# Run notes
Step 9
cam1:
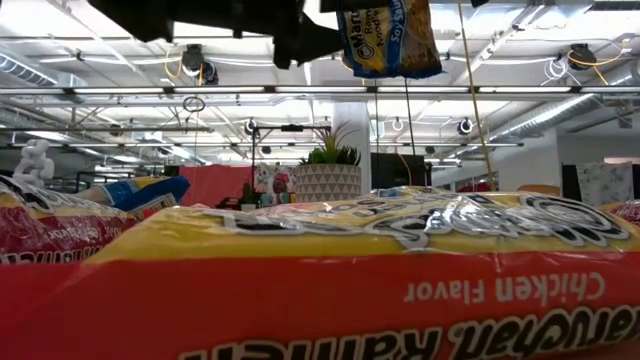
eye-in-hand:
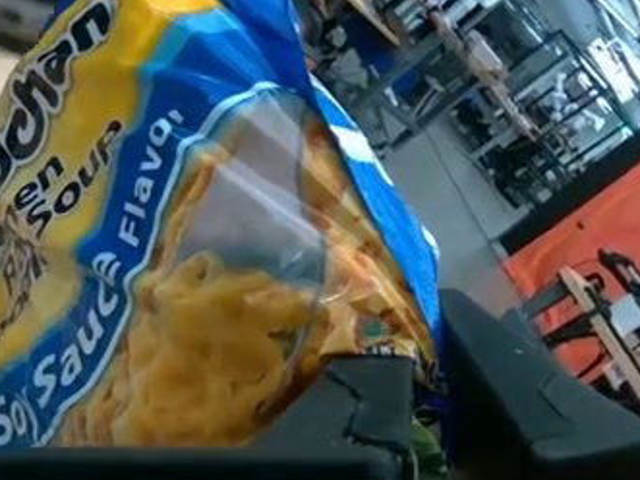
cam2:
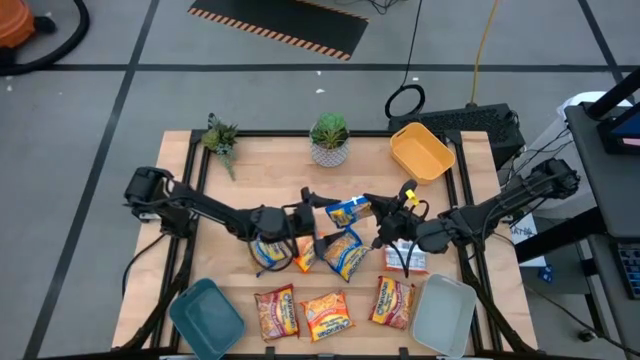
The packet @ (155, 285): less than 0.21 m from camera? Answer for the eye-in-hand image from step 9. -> yes
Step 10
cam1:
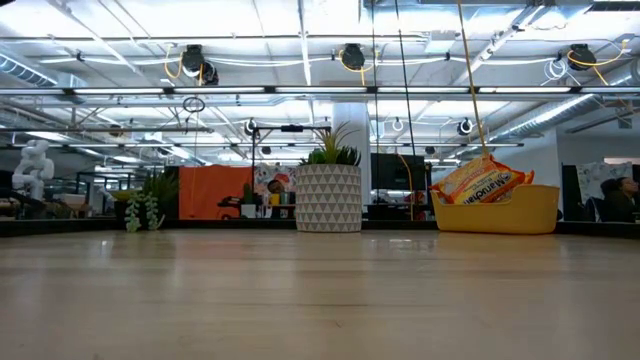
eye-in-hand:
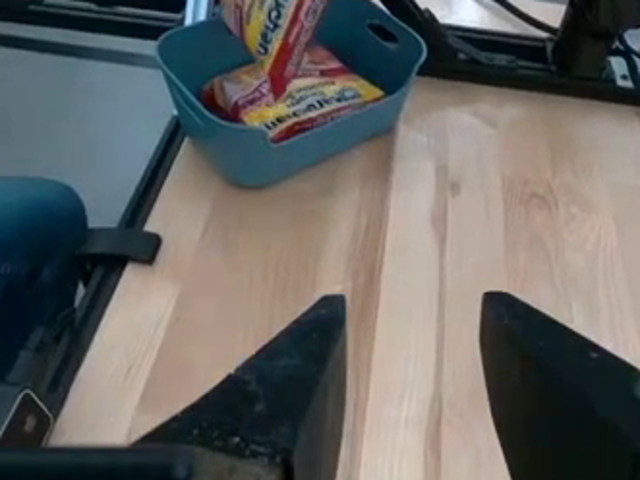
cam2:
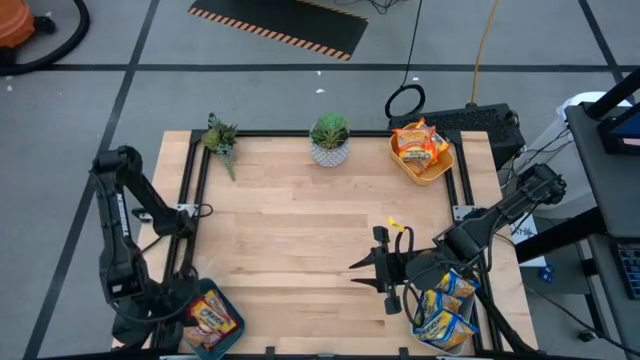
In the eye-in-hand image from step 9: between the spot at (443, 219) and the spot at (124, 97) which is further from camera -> spot at (443, 219)
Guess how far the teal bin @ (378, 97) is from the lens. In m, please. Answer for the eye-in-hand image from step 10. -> 0.54
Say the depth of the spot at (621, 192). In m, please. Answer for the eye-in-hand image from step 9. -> 4.23
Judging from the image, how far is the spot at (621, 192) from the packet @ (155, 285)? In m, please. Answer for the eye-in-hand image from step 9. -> 4.66
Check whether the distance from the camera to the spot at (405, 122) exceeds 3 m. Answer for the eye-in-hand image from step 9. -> yes
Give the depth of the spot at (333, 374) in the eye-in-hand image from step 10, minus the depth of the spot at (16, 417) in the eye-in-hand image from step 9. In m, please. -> -0.03
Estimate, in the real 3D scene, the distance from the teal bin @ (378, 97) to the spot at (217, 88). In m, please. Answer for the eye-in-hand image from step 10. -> 0.14
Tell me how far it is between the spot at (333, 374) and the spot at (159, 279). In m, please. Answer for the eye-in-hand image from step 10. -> 0.39
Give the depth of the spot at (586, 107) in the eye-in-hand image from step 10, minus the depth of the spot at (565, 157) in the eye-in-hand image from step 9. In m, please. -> -4.29
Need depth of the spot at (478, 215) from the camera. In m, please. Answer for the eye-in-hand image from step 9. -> 5.10
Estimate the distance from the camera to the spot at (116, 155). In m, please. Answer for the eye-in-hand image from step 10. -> 1.75
